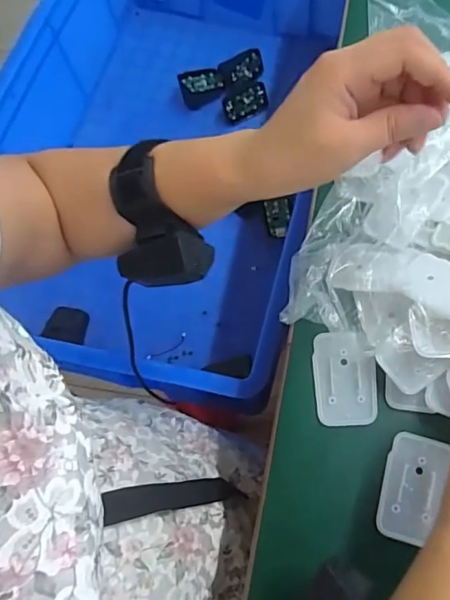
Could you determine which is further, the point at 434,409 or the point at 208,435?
the point at 208,435

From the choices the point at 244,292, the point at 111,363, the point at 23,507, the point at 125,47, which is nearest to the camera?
the point at 23,507

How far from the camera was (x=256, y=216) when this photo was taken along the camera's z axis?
2.264 feet

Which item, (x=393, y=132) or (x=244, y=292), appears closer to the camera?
(x=393, y=132)

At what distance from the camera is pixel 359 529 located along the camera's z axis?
1.027ft

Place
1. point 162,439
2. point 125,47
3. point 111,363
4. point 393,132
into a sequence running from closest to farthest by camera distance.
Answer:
1. point 393,132
2. point 162,439
3. point 111,363
4. point 125,47

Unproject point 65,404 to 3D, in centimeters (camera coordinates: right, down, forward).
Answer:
(-7.8, 5.6, 27.5)

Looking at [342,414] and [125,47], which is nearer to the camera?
[342,414]

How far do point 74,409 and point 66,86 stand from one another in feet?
1.954

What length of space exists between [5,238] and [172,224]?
0.101 m

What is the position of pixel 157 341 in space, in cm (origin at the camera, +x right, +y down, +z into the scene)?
(-7.4, 5.6, 64.7)

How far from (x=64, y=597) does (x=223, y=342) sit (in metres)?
0.413

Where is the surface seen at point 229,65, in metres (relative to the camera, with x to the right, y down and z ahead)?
(0.019, -0.342, 0.771)

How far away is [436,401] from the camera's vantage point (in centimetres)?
32.9

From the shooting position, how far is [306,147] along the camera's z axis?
27.4 centimetres

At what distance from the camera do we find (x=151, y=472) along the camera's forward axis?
403mm

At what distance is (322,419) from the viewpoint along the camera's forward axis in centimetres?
34.6

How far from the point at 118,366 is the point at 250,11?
2.013 ft

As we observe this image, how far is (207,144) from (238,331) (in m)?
0.345

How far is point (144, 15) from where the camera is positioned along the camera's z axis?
862 mm

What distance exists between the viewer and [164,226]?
349mm

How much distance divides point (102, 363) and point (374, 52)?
0.365m

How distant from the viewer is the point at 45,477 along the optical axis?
25.2 cm
